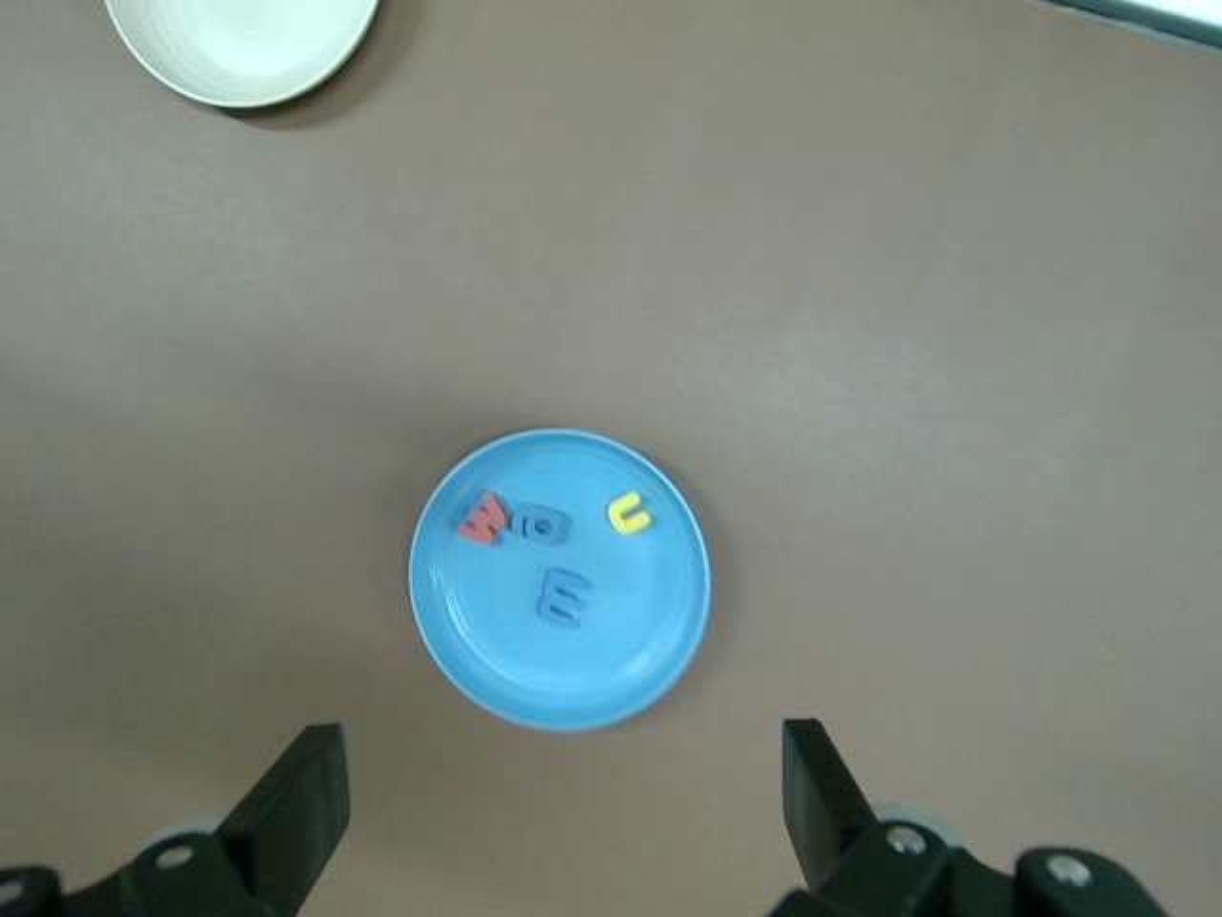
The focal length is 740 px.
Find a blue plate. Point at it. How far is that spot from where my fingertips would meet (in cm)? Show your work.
Where the fingertips would meet: at (566, 730), depth ~ 16.4 cm
Blue plate: at (562, 583), depth ~ 49.5 cm
Ahead = object depth - fingertip depth = 49.5 - 16.4 = 33.1 cm
Right of the fingertips ~ -2.5 cm
Down from the fingertips ~ 2.2 cm
Straight-line distance = sqrt(ahead**2 + right**2 + down**2) = sqrt(33.1**2 + (-2.5)**2 + 2.2**2) = 33.3 cm
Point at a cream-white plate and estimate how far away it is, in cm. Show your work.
Position in the image: (226, 52)
Edges: (134, 54), (350, 54)
Apparent span = 350 - 134 = 216 px
True span ~ 14.9 cm
Distance from the camera = focal length * true span / apparent span = 740 * 14.9 / 216 = 51.0 cm
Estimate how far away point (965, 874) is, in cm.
10.1
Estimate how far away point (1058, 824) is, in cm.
47.8
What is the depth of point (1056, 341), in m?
0.461
